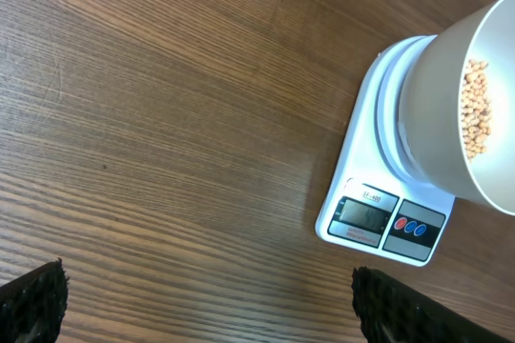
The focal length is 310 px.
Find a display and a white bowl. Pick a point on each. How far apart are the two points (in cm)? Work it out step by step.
Display: at (360, 214), depth ≈ 28.8 cm
White bowl: at (431, 125), depth ≈ 22.5 cm
Difference across the image ≈ 7.8 cm
Depth difference = 28.8 − 22.5 = 6.3 cm
Distance = √(difference across the image² + depth difference²) = √(7.8² + 6.3²) = 10.0 cm
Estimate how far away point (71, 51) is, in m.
0.216
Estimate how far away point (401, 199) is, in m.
0.300
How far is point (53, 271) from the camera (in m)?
0.089
